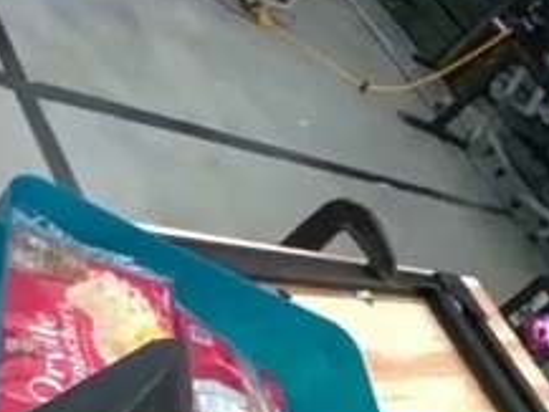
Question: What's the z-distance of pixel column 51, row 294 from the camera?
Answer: Somewhere near 41.8 centimetres.

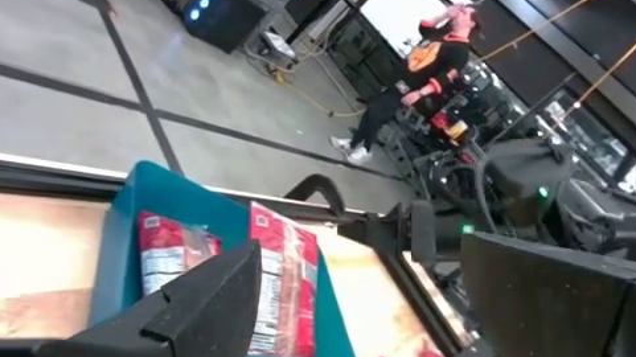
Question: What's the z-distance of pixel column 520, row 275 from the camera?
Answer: Somewhere near 7.8 centimetres.

